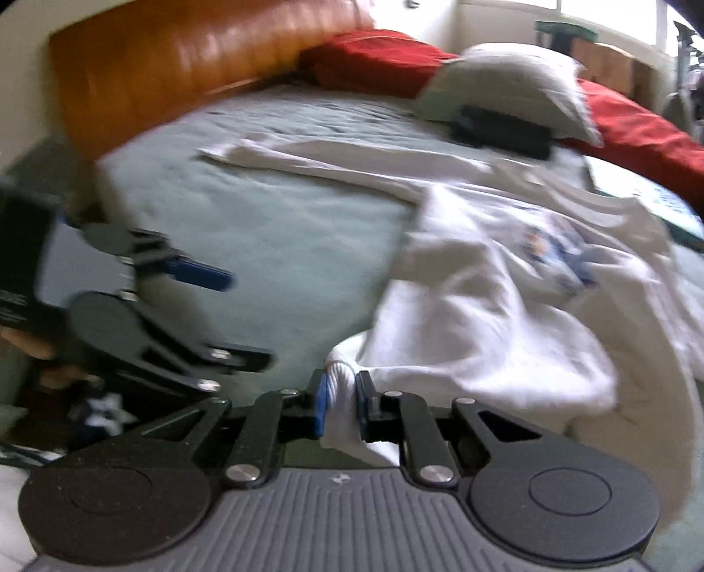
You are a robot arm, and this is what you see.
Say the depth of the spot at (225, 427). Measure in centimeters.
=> Roughly 8.0 centimeters from the viewpoint.
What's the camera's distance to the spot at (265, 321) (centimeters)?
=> The camera is 26.9 centimeters from the spot at (265, 321).
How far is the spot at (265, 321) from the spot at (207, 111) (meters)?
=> Around 1.016 meters, point to point.
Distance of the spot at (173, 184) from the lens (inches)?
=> 19.6 inches, roughly.
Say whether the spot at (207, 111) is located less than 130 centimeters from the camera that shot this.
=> yes
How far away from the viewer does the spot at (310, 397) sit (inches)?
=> Close to 4.0 inches.
